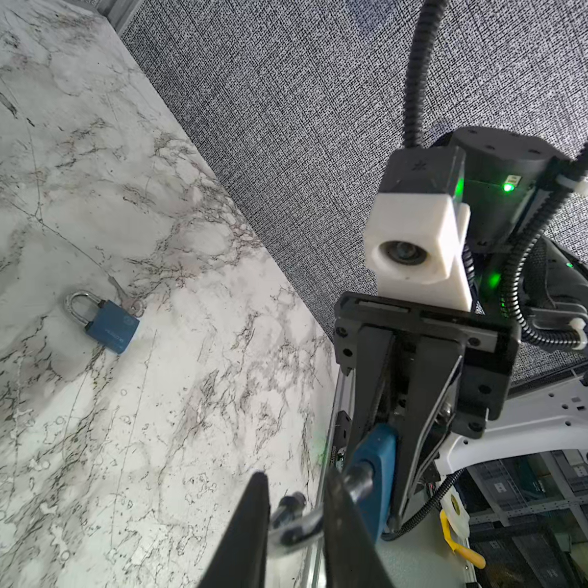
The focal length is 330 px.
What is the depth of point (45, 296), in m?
0.275
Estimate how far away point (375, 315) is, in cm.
18.8
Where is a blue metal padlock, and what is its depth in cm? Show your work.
Pixel: (111, 327)
Endpoints: (88, 334), (110, 301)
Span in pixels = sqrt((110 - 88)**2 + (334 - 301)**2) = 40 px
True span ~ 3.3 cm
Depth = focal length * true span / span in pixels = 330 * 3.3 / 40 = 27.2 cm
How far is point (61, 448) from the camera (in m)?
0.238
